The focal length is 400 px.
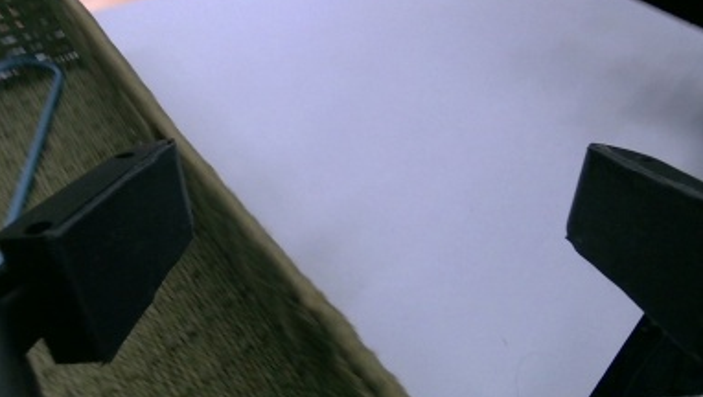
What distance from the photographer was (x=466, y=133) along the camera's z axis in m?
0.337

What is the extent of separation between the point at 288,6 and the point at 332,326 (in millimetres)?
397

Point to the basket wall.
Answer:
(271,278)

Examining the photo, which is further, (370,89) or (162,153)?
(370,89)

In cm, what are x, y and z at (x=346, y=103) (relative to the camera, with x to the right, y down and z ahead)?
(-0.4, -8.1, 34.1)

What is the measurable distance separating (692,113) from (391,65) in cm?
30.7

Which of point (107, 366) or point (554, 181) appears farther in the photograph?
point (554, 181)

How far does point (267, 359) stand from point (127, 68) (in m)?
0.155

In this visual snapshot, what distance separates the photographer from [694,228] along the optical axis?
0.062 meters

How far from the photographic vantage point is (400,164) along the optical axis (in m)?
0.307

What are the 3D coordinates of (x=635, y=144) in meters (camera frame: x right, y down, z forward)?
(0.256, -0.049, 0.353)

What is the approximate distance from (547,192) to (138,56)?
36.1 cm

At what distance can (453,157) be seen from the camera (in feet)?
1.046

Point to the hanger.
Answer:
[43,129]

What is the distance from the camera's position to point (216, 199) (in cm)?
13.4

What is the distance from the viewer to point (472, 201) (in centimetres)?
29.4

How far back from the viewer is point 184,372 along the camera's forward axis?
20.3 centimetres

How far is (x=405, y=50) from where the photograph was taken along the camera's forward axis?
39.6cm

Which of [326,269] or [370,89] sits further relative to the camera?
[370,89]
